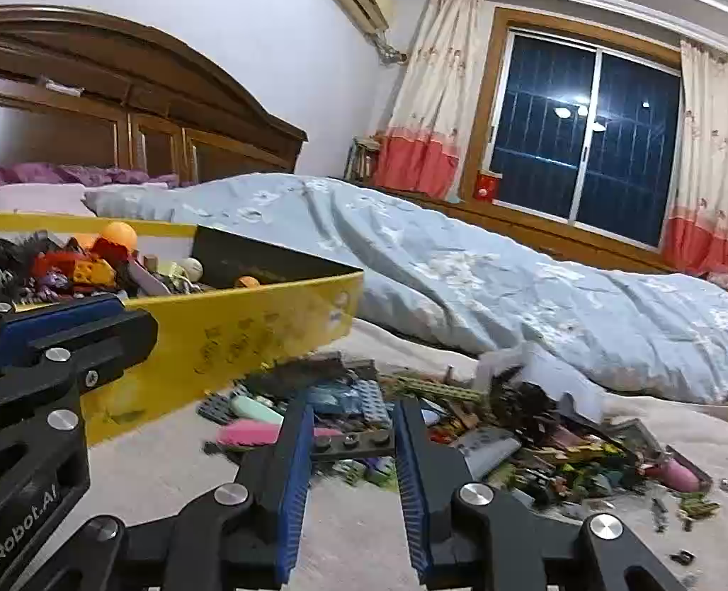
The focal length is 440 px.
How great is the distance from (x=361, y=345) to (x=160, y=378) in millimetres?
347

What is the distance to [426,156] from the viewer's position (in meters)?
2.624

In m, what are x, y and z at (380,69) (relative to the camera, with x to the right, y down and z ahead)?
(0.134, -1.680, 2.920)

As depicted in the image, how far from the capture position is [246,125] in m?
1.762

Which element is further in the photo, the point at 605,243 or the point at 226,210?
the point at 605,243

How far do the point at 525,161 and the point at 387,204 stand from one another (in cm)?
218.5

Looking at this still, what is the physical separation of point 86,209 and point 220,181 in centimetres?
41.6

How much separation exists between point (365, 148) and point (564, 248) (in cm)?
146.8

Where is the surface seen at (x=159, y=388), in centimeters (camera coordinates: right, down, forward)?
(-13.4, 6.1, 25.9)

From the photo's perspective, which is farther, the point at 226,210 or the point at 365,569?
the point at 226,210

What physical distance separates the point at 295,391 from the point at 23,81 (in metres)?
1.162

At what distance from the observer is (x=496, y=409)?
0.320 meters

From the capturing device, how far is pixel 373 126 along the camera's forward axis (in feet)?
9.775

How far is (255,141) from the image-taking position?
185.4 cm

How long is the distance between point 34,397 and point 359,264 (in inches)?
30.53

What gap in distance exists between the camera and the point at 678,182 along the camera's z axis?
7.384 feet

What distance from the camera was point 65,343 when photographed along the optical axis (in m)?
0.099

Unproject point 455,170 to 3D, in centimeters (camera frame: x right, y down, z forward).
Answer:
(59.6, -80.5, 268.8)

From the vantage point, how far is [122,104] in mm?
1155

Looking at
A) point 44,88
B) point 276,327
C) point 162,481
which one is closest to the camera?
point 162,481

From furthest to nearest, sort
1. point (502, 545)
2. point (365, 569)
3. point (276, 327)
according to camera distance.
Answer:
point (276, 327)
point (365, 569)
point (502, 545)

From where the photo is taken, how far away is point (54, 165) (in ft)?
2.905

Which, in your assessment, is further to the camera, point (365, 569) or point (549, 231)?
point (549, 231)
